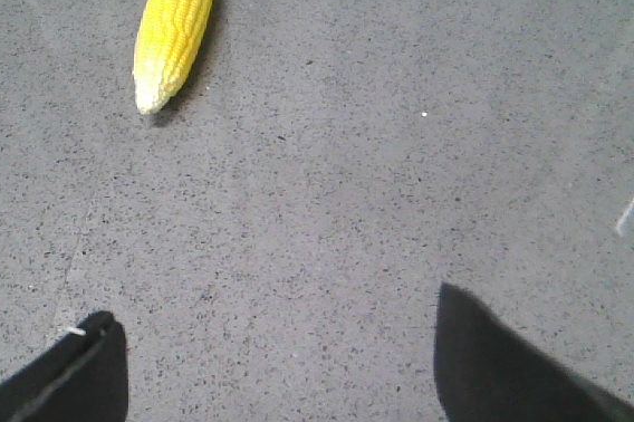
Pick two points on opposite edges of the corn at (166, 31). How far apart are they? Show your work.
Actual span ≈ 4.5 cm
Endpoints: (141, 23), (199, 42)
Apparent span = √((199 − 141)² + (42 − 23)²) = 61 px
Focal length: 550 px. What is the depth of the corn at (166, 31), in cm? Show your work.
Distance from the camera = focal length × actual span / apparent span = 550 × 4.5 / 61 = 40.6 cm
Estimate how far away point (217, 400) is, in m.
0.273
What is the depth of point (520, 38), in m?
0.453
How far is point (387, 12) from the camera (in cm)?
48.3
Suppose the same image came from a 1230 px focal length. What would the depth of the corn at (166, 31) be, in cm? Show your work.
Distance from the camera = focal length × actual span / apparent span = 1230 × 4.5 / 61 = 90.7 cm
